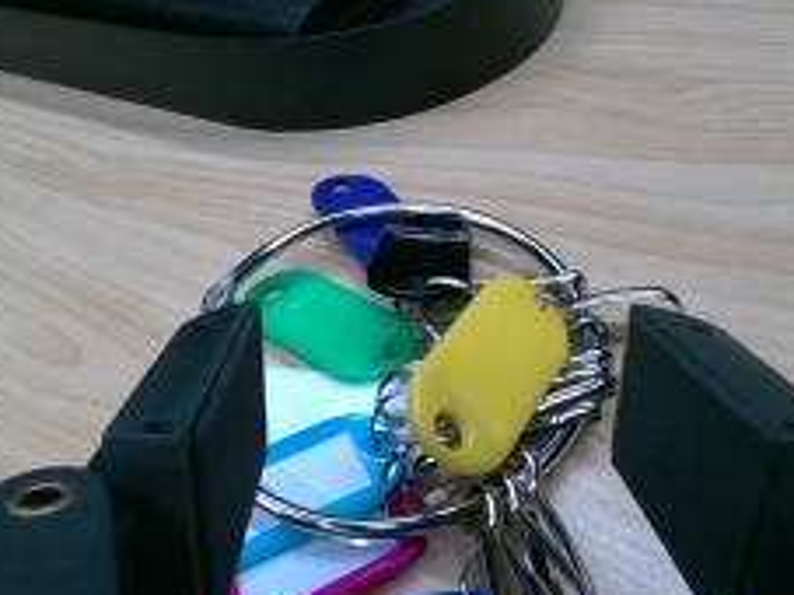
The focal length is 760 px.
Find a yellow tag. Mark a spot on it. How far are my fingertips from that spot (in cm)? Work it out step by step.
Where the fingertips would meet: at (440, 380), depth ~ 11.2 cm
Yellow tag: at (487, 376), depth ~ 13.2 cm
Ahead = object depth - fingertip depth = 13.2 - 11.2 = 2.0 cm
Right of the fingertips ~ 1.0 cm
Down from the fingertips ~ 0.1 cm
Straight-line distance = sqrt(ahead**2 + right**2 + down**2) = sqrt(2.0**2 + 1.0**2 + 0.1**2) = 2.2 cm
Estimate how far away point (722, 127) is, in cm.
20.4
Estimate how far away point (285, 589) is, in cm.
13.1
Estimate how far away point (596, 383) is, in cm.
14.4
